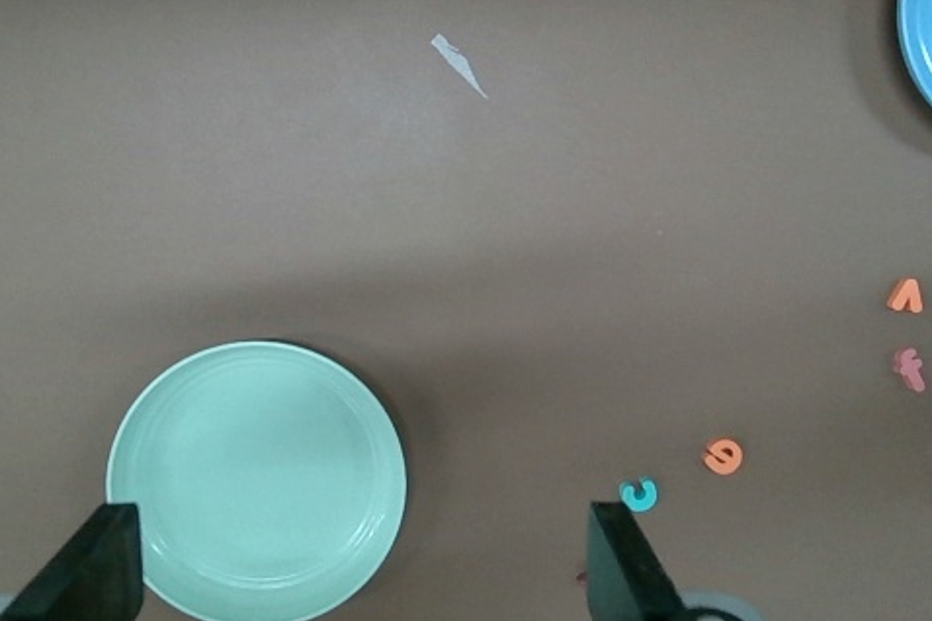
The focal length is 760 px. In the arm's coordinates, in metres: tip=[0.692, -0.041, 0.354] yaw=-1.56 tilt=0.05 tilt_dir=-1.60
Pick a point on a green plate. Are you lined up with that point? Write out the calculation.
Green plate: pixel (256, 483)
Spot straight below the gripper: (374, 277)
Gap right in the image ~ -0.086 m
Gap up in the image ~ -0.140 m
Image right, in the arm's axes = (cos(yaw), sin(yaw)) = (cos(-1.56), sin(-1.56)) = (0.011, -1.000)
Image up, in the arm's axes = (-sin(yaw), cos(yaw)) = (1.000, 0.011)
Move = gap right * image right + gap up * image up = -0.086 * (0.011, -1.000) + (-0.140) * (1.000, 0.011) = (-0.141, 0.084) m
Goal = tip + move = (0.692, -0.041) + (-0.141, 0.084) = (0.551, 0.043) m
Length of the move = sqrt((-0.141)**2 + 0.084**2) = 0.164 m
Lined up (within 0.02 m)? 0.164 >= 0.02, so no
